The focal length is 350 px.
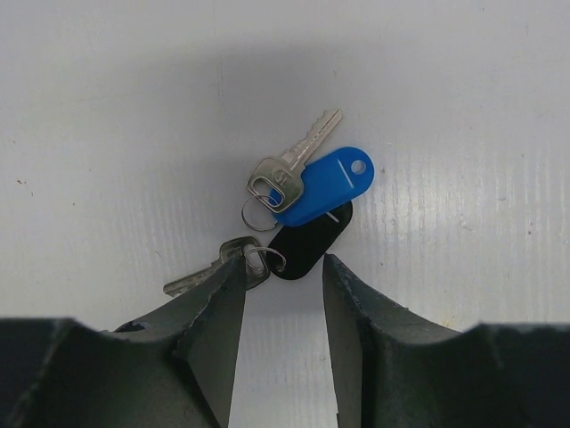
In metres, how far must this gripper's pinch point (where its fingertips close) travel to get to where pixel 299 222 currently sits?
0.02

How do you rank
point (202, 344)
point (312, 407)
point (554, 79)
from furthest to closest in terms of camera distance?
point (312, 407) > point (554, 79) > point (202, 344)

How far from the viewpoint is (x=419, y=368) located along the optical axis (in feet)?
0.16

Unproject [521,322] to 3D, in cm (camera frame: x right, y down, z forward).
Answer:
(10.8, 4.8, 15.8)

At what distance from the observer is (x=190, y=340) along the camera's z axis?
0.211ft

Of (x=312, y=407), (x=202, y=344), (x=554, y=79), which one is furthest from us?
(x=312, y=407)

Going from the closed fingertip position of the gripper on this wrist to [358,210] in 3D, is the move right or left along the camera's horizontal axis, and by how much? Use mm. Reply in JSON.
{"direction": "right", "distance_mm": 32}

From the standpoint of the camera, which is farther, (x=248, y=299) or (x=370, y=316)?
(x=248, y=299)

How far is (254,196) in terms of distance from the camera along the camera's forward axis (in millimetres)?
157

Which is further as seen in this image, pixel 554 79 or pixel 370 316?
pixel 554 79

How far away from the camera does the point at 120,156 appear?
0.525ft

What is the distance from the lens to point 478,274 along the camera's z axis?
15.5cm

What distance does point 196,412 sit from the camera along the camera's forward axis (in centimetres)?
7.4

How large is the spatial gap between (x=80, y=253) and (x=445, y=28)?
193 mm

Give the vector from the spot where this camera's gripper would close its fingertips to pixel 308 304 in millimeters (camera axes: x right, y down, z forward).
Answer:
(11, 23, 14)

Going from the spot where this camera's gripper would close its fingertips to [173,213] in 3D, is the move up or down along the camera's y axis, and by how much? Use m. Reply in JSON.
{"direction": "up", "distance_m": 0.020}

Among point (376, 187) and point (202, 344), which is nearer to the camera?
point (202, 344)

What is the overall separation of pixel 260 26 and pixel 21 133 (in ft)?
0.40

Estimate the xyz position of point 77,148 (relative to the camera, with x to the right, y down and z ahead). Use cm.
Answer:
(-9.7, -3.2, 16.1)

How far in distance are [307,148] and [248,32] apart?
0.181 ft

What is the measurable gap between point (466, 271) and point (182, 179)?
0.14m

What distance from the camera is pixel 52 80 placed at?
6.20 inches

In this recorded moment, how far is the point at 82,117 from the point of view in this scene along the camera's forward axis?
159 millimetres

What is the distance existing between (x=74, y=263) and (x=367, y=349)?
0.519 ft

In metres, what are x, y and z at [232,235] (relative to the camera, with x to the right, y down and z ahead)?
(-0.025, 0.008, 0.161)

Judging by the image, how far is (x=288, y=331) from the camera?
0.17m

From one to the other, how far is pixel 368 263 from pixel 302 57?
3.71 inches
